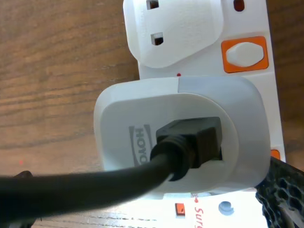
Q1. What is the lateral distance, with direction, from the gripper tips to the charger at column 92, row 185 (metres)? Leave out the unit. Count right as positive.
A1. -0.006

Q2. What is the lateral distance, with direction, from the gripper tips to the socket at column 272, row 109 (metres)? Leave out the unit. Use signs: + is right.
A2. 0.064

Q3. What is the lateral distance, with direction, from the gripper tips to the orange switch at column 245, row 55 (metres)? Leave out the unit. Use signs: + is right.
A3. 0.050

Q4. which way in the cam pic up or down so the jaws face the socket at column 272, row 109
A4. up

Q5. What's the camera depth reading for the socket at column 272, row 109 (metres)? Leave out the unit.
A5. 0.108

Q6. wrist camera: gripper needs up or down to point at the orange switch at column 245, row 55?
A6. up

